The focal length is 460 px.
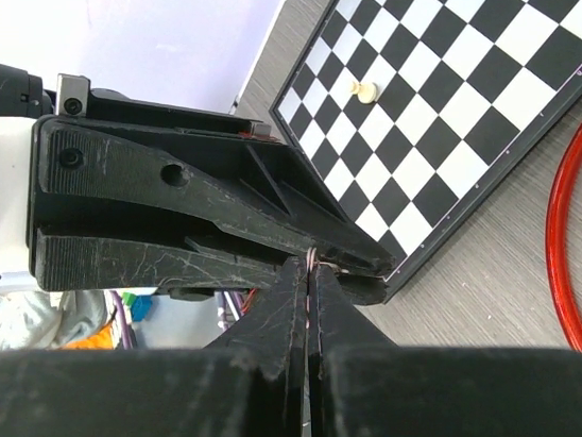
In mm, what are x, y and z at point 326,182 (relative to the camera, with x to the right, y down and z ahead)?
(40, -40, 509)

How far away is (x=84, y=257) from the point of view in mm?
164

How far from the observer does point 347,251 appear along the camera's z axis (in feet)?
0.506

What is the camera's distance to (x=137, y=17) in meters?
0.661

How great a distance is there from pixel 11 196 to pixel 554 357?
18.0cm

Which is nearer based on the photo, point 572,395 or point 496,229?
point 572,395

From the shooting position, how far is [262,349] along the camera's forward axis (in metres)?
0.078

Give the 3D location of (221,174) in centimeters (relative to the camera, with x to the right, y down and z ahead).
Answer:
(-2.8, -1.8, 19.2)

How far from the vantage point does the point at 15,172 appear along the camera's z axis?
6.52 inches

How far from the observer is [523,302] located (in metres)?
0.342

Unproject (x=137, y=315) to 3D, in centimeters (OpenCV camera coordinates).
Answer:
(-30.6, 19.3, 94.0)

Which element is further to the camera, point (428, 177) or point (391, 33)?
point (391, 33)

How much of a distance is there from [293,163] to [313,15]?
17.78 inches

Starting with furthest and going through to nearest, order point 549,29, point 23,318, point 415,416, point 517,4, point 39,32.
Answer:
point 23,318 > point 39,32 > point 517,4 > point 549,29 > point 415,416

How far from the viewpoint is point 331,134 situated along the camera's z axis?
0.509m

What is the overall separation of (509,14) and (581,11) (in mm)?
56

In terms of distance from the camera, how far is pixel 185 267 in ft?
0.552

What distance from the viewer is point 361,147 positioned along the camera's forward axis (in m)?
0.469

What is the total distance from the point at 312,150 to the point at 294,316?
44.9 cm

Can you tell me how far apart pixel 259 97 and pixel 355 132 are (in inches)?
9.52

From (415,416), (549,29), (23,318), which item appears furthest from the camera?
(23,318)

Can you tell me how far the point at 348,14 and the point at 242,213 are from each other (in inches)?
16.44

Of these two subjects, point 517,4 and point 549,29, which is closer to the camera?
point 549,29
